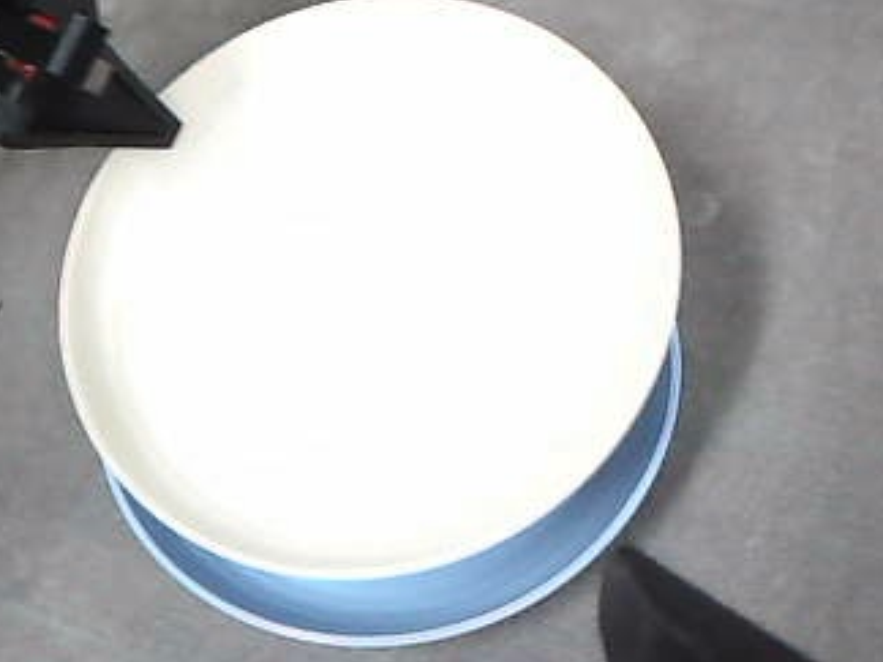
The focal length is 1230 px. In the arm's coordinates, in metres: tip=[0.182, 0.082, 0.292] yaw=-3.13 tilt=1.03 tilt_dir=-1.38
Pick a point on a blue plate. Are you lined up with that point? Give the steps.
Blue plate: at (407, 600)
Going straight down, the gripper lands: below the picture
Gap right in the picture ≈ -0.024 m
Gap up in the picture ≈ 0.103 m
Picture right, in the arm's axes = (cos(yaw), sin(yaw)) = (cos(-3.13), sin(-3.13)) = (-1.000, -0.012)
Picture up, in the arm's axes = (-sin(yaw), cos(yaw)) = (0.012, -1.000)
Move = gap right · picture right + gap up · picture up = -0.024 · (-1.000, -0.012) + 0.103 · (0.012, -1.000) = (0.025, -0.103) m
New position = tip + move = (0.182, 0.082) + (0.025, -0.103) = (0.207, -0.021) m
Length of the move = √(0.025² + (-0.103)²) = 0.106 m
Lined up (within 0.02 m)? 0.106 ≥ 0.02, so no
